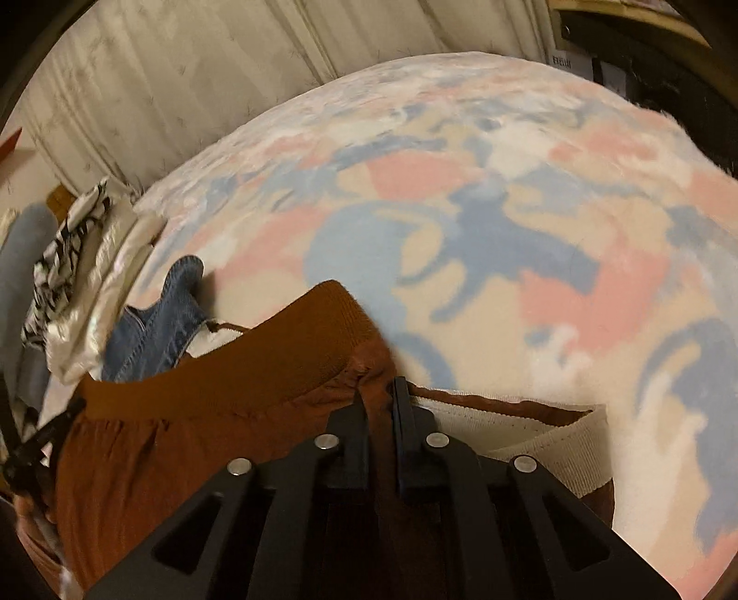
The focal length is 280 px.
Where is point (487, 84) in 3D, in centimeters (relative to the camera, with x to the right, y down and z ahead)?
(21.2, -43.8, 39.1)

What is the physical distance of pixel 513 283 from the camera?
6.18 inches

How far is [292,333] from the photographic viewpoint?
0.528ft

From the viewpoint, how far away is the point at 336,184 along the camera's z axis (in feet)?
0.866

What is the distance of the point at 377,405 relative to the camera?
12.0 centimetres

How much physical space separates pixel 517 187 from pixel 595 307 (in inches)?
5.05

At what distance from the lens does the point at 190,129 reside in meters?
0.981

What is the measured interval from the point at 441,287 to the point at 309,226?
0.128m

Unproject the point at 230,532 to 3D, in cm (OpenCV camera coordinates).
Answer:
(-3.3, 5.0, 4.4)

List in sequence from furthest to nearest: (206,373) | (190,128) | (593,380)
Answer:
(190,128), (206,373), (593,380)

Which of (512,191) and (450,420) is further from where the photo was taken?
(512,191)

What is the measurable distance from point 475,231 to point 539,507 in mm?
176

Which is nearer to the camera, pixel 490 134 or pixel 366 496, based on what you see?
pixel 366 496

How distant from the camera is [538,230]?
0.177 metres

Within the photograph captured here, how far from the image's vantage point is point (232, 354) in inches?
6.27

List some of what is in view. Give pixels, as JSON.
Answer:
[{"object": "cream ribbed band", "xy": [544, 443]}]

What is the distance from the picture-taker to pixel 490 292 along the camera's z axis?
15.7 centimetres

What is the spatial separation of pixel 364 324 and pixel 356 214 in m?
0.110
